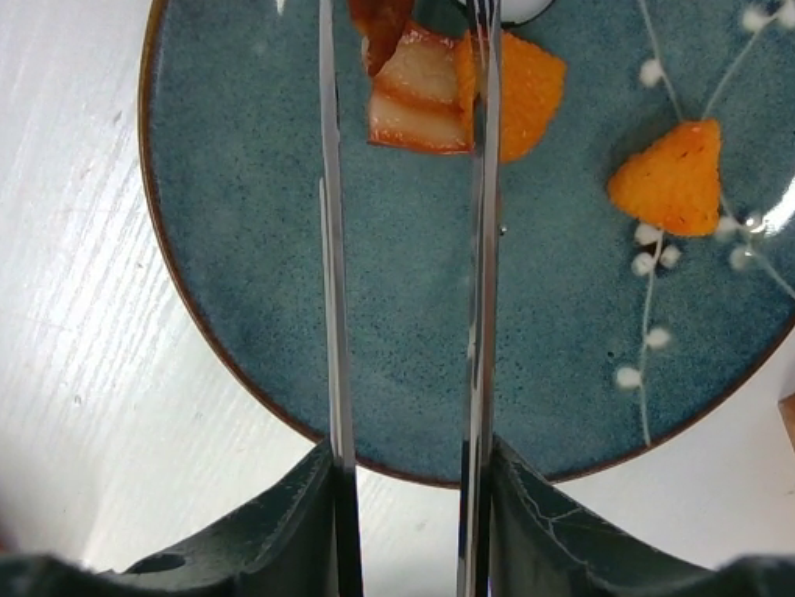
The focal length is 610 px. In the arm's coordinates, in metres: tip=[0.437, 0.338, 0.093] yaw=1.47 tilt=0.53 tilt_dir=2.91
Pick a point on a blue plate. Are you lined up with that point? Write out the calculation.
Blue plate: pixel (619, 349)
Spot straight below the gripper: (398, 356)
Error right in the image ≈ 0.077 m
Error up in the image ≈ 0.002 m
Image right, in the arm's axes = (cos(yaw), sin(yaw)) = (cos(1.47), sin(1.47)) = (0.101, 0.995)
Image up, in the arm's axes = (-sin(yaw), cos(yaw)) = (-0.995, 0.101)
Move = error right × image right + error up × image up = 0.077 × (0.101, 0.995) + 0.002 × (-0.995, 0.101) = (0.006, 0.077) m
Target = tip + move = (0.437, 0.338) + (0.006, 0.077) = (0.443, 0.415) m
Length of the move = √(0.006² + 0.077²) = 0.077 m
Lined up (within 0.02 m)? 0.077 ≥ 0.02, so no
